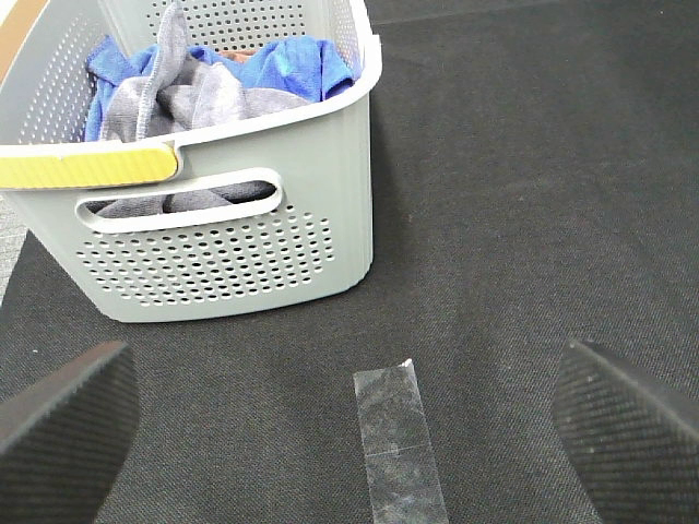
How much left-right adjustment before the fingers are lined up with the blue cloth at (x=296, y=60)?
Looks like 42mm left.

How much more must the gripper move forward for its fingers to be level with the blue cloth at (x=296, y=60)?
435mm or so.

